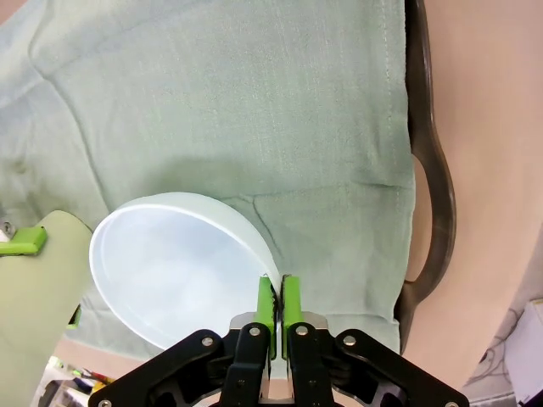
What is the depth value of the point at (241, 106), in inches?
Its depth is about 5.8 inches.
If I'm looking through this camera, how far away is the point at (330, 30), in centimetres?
11.5 centimetres or so.
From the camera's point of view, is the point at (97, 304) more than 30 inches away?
no
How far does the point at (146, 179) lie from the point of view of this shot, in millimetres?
Estimated at 183 millimetres.
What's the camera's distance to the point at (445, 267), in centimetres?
It's about 14.6 centimetres away.
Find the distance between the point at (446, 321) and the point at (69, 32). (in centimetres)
It comes to 33.9 centimetres.
